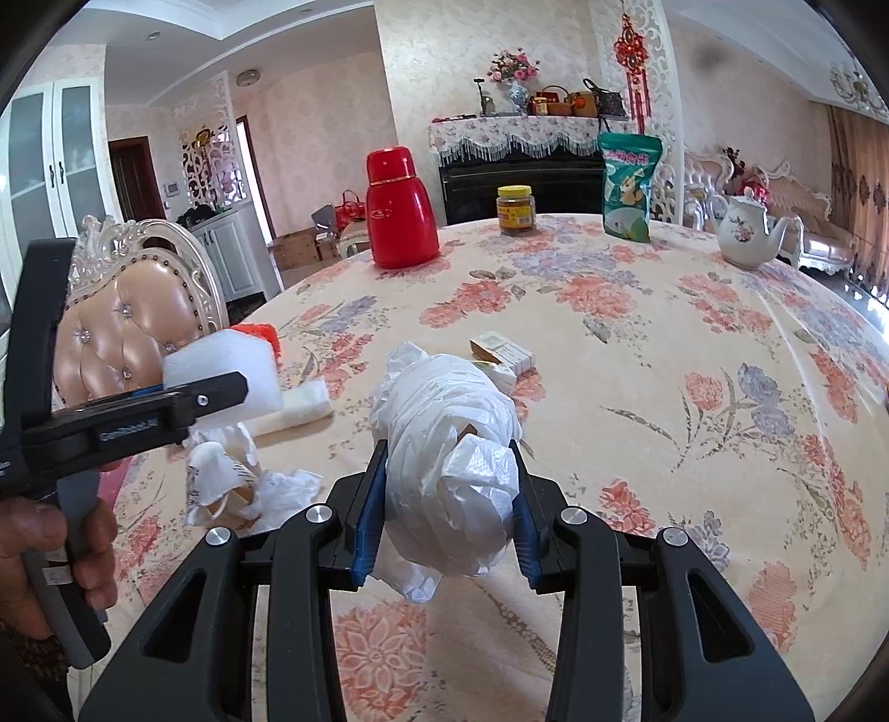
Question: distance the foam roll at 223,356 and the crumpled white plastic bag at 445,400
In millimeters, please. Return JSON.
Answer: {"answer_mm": 157}

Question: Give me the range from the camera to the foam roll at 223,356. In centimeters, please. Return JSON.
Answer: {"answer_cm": 18.1}

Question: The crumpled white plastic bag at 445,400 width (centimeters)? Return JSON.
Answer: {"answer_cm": 3.8}

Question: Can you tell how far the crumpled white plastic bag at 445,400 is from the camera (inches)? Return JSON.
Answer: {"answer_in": 4.3}

